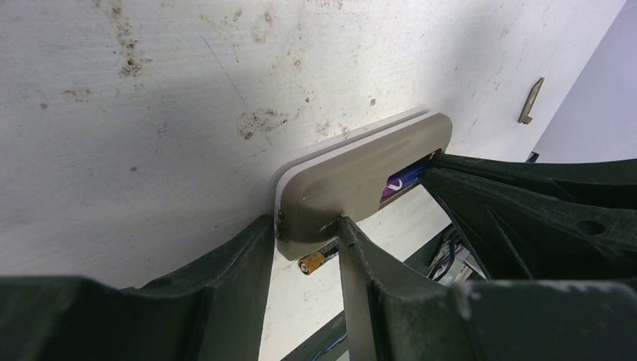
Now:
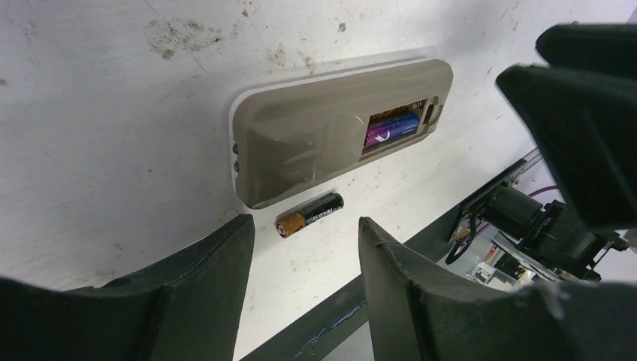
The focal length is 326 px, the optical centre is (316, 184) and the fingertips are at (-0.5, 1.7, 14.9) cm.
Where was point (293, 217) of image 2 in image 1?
[314, 255]
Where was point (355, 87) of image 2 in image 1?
[379, 153]
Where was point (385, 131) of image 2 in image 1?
[397, 180]
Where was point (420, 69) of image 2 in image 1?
[427, 126]
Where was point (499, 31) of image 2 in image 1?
[484, 92]
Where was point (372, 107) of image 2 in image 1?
[391, 168]
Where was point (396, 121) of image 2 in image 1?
[408, 172]
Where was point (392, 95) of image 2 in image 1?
[406, 153]
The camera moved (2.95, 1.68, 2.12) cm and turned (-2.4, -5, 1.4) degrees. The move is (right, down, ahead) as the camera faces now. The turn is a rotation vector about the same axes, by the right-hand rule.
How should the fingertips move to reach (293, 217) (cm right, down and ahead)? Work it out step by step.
Same point in image 1: (314, 255)
Lens distortion: small
With the camera's turn undone = (314, 255) rotated by (2.4, 5, -1.4) degrees = (344, 241)
Disparity in x = 344 - 293 = 51 px
Pixels from centre = 344 - 316 = 28 px
Depth = (focal length · move right - pixels from centre · move ahead) / disparity = (326 · 2.95 - 28 · 2.12) / 51 = (961.7 - 59.36) / 51 = 902.34 / 51 = 17.7 cm
Right of the camera = (x - centre x) · depth / focal length = (293 - 316) · 17.7 / 326 = -1.2 cm
Down from the camera = (y - centre y) · depth / focal length = (217 - 184) · 17.7 / 326 = 1.8 cm
From the fingertips = (right, down, depth) - fingertips = (-1.2, 1.8, 17.7) - (-0.5, 1.7, 14.9) = (-0.7, 0.1, 2.8) cm
Would the fingertips close on that exact spot? no
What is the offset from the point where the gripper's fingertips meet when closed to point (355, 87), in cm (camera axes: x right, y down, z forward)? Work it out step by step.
Same point in image 1: (379, 153)
Lens distortion: small
With the camera's turn undone = (379, 153) rotated by (2.4, 5, -1.4) degrees = (409, 136)
Disparity in x = 409 - 355 = 54 px
Pixels from centre = 409 - 316 = 93 px
Depth = (focal length · move right - pixels from centre · move ahead) / disparity = (326 · 2.95 - 93 · 2.12) / 54 = (961.7 - 197.16) / 54 = 764.54 / 54 = 14.2 cm
Right of the camera = (x - centre x) · depth / focal length = (355 - 316) · 14.2 / 326 = 1.7 cm
Down from the camera = (y - centre y) · depth / focal length = (87 - 184) · 14.2 / 326 = -4.2 cm
From the fingertips = (right, down, depth) - fingertips = (1.7, -4.2, 14.2) - (-0.5, 1.7, 14.9) = (2.2, -5.9, -0.7) cm
Would the fingertips close on that exact spot? no
